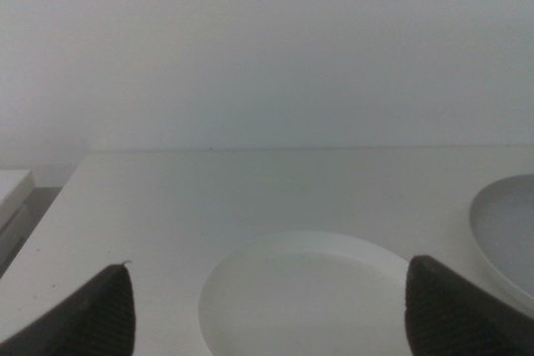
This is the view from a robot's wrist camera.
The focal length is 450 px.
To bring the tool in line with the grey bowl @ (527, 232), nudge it right.
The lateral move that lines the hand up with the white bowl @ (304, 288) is 3.9 cm to the right.
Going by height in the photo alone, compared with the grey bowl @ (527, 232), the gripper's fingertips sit lower.
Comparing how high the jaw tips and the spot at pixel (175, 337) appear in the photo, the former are higher.
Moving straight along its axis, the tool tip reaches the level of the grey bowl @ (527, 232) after 30.8 cm.
